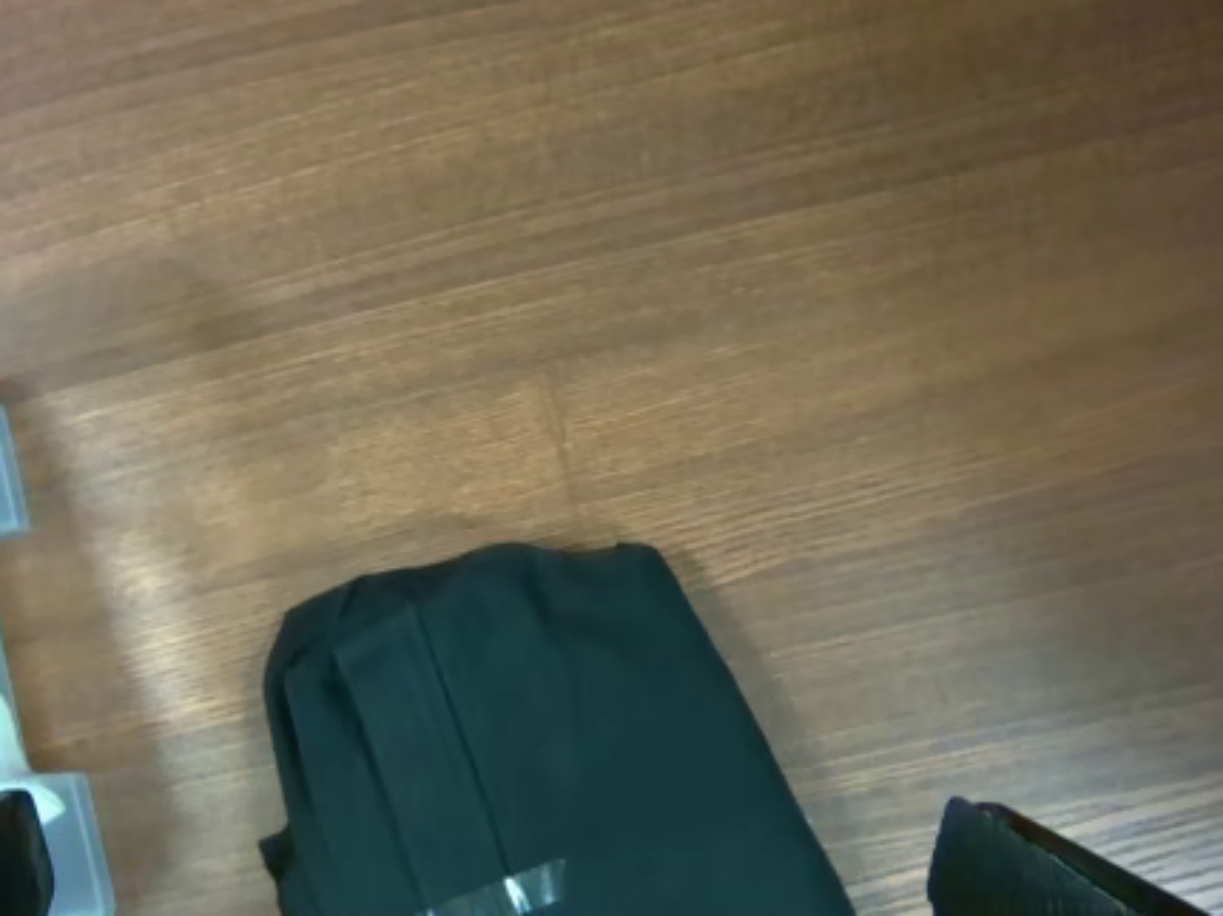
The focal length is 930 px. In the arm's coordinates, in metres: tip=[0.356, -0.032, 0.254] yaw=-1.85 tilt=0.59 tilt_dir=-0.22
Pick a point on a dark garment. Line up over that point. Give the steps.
Dark garment: pixel (510, 721)
Where the gripper would land: (538, 709)
Offset right in the image ≈ -0.009 m
Offset up in the image ≈ -0.004 m
Image right, in the arm's axes = (cos(yaw), sin(yaw)) = (cos(-1.85), sin(-1.85)) = (-0.276, -0.961)
Image up, in the arm's axes = (-sin(yaw), cos(yaw)) = (0.961, -0.276)
Move = offset right × image right + offset up × image up = -0.009 × (-0.276, -0.961) + (-0.004) × (0.961, -0.276) = (-0.001, 0.010) m
Target = tip + move = (0.356, -0.032) + (-0.001, 0.010) = (0.355, -0.022) m
Distance to move = √((-0.001)² + 0.010²) = 0.010 m
Lined up before moving (within 0.02 m)? 0.010 < 0.02, so yes
